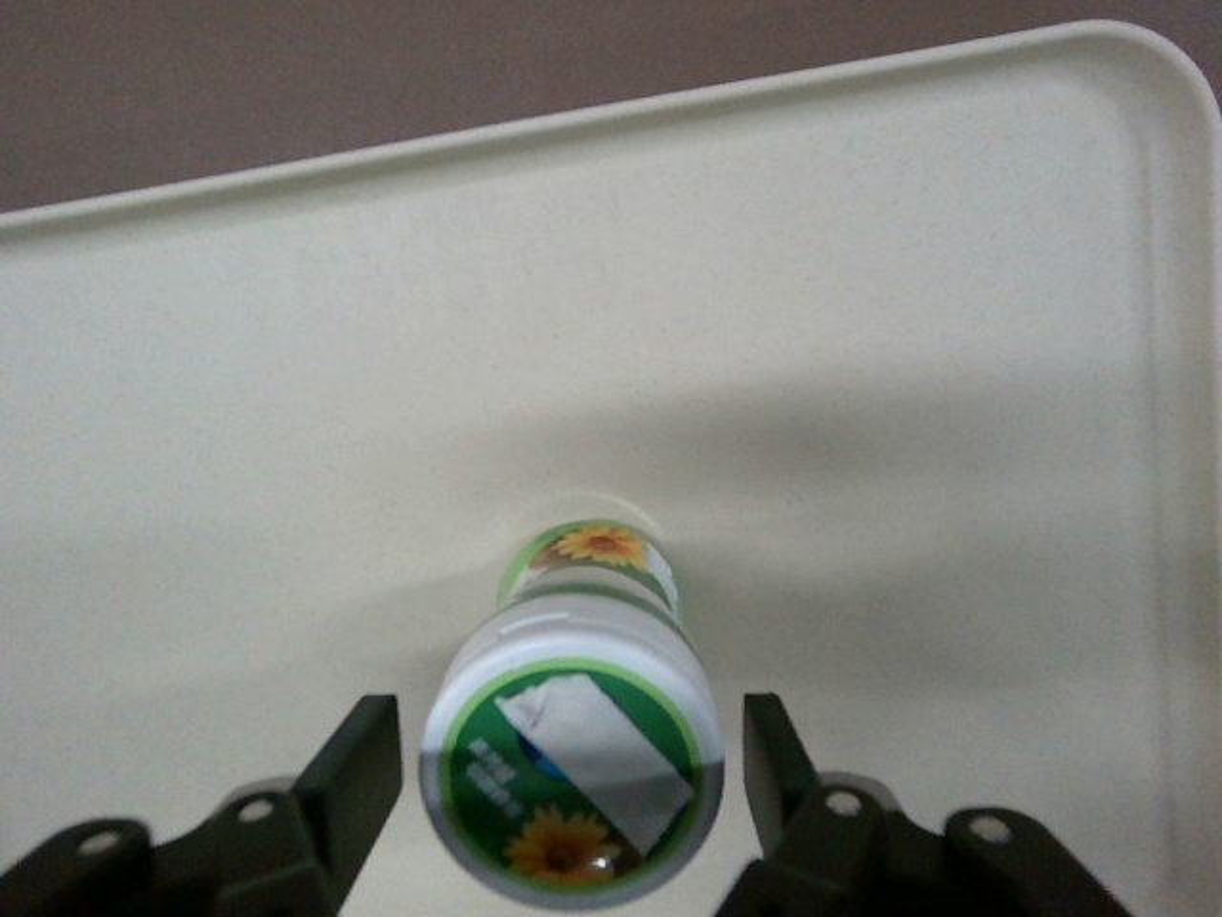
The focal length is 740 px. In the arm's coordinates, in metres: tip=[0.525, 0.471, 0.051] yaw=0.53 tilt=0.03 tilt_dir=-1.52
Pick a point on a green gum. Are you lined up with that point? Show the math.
Green gum: at (573, 774)
Spot straight below the gripper: (573, 712)
Gap right in the picture ~ 0.002 m
Gap up in the picture ~ 0.003 m
Picture right, in the arm's axes = (cos(yaw), sin(yaw)) = (cos(0.53), sin(0.53)) = (0.863, 0.506)
Picture up, in the arm's axes = (-sin(yaw), cos(yaw)) = (-0.506, 0.863)
Move = gap right * picture right + gap up * picture up = 0.002 * (0.863, 0.506) + 0.003 * (-0.506, 0.863) = (0.000, 0.004) m
Target = tip + move = (0.525, 0.471) + (0.000, 0.004) = (0.525, 0.475) m
Distance to move = sqrt(0.000**2 + 0.004**2) = 0.004 m
Lined up (within 0.02 m)? 0.004 < 0.02, so yes
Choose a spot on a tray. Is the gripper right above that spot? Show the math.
Tray: at (860, 287)
Spot straight below the gripper: (573, 712)
Gap right in the picture ~ 0.075 m
Gap up in the picture ~ 0.090 m
Picture right, in the arm's axes = (cos(yaw), sin(yaw)) = (cos(0.53), sin(0.53)) = (0.863, 0.506)
Picture up, in the arm's axes = (-sin(yaw), cos(yaw)) = (-0.506, 0.863)
Move = gap right * picture right + gap up * picture up = 0.075 * (0.863, 0.506) + 0.090 * (-0.506, 0.863) = (0.019, 0.116) m
Target = tip + move = (0.525, 0.471) + (0.019, 0.116) = (0.544, 0.587) m
Distance to move = sqrt(0.019**2 + 0.116**2) = 0.118 m
Lined up (within 0.02 m)? 0.118 >= 0.02, so no
